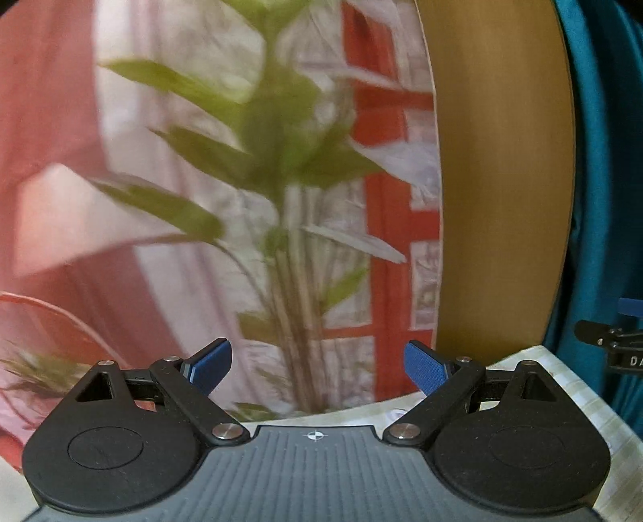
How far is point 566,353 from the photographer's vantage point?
0.463 m

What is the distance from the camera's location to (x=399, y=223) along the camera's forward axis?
38.4 cm

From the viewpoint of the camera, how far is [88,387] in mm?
71

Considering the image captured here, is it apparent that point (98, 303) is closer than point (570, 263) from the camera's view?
Yes

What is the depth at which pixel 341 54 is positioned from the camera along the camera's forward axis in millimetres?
278

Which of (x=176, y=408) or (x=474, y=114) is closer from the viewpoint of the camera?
(x=176, y=408)

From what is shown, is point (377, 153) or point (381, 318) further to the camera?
point (381, 318)

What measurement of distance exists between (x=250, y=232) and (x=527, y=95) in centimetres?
47.9

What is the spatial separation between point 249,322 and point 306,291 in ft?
0.314

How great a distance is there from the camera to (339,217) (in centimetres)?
36.9

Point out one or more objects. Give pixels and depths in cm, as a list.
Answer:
- checked bench [563,369]: 42.2 cm
- printed backdrop [240,200]: 34.0 cm

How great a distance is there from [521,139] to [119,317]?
67.8 cm

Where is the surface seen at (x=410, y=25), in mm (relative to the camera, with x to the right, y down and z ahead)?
(118, -307, 268)

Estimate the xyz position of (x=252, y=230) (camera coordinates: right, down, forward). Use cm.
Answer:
(-7.6, -5.0, 35.9)

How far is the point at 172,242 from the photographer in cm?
34.5

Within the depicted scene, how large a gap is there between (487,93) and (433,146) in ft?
0.477

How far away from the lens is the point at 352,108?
12.20 inches

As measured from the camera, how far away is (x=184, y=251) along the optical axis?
35.4 centimetres
